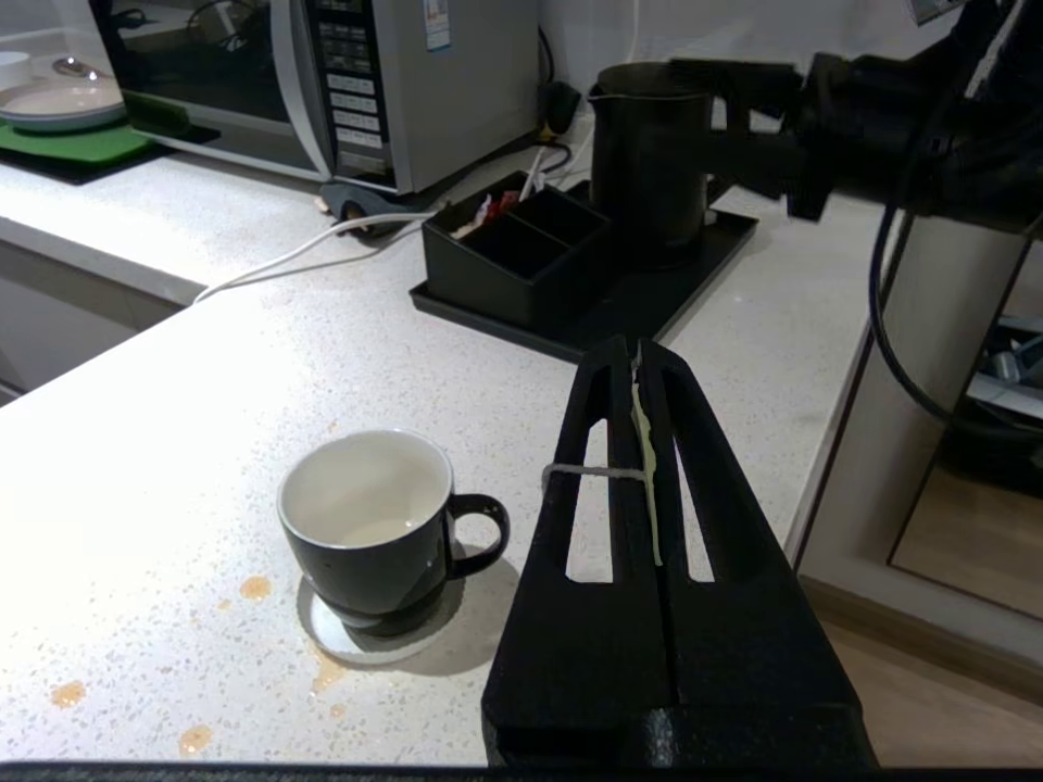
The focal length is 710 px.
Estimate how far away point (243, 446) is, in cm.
53.6
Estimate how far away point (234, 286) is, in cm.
72.8
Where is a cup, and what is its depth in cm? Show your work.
Pixel: (369, 506)
Edges: (323, 445), (442, 589)
Apparent size = √((442 - 323)² + (589 - 445)²) = 187 px
Real size ≈ 10.8 cm
Depth = focal length × real size / apparent size = 710 × 10.8 / 187 = 41.0 cm
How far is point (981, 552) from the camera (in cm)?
156.3
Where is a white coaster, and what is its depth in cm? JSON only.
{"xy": [355, 647], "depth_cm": 40.8}
